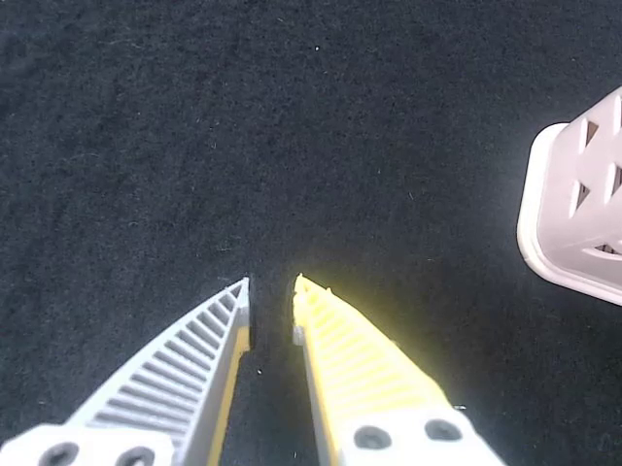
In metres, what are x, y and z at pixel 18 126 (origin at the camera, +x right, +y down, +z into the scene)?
(-0.104, -0.037, 0.165)

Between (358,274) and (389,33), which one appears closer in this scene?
(358,274)

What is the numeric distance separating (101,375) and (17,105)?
10.5cm

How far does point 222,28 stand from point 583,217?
158 mm

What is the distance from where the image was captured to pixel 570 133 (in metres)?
0.180

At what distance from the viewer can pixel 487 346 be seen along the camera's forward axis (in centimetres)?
17.2

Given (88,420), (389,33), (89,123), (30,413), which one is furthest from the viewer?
(389,33)

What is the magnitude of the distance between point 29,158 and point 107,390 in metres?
0.117

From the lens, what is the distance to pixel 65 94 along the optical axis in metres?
0.170

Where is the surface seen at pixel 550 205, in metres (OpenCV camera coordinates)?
(0.099, -0.009, 0.176)

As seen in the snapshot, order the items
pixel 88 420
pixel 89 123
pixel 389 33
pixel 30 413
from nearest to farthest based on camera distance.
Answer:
pixel 88 420 → pixel 30 413 → pixel 89 123 → pixel 389 33

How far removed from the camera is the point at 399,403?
0.273 ft

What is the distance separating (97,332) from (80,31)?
11.8cm

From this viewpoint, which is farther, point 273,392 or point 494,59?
point 494,59

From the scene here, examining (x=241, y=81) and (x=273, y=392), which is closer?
(x=273, y=392)

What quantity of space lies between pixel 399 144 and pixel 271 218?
6.5 cm

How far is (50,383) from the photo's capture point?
0.146m

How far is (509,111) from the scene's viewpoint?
201 mm

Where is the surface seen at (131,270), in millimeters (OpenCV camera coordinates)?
(-60, 15, 158)

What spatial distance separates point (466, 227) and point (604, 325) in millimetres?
69

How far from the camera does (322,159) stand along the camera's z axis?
181 millimetres

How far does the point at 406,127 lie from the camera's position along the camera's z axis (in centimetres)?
19.0

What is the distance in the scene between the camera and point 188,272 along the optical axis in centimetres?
16.1
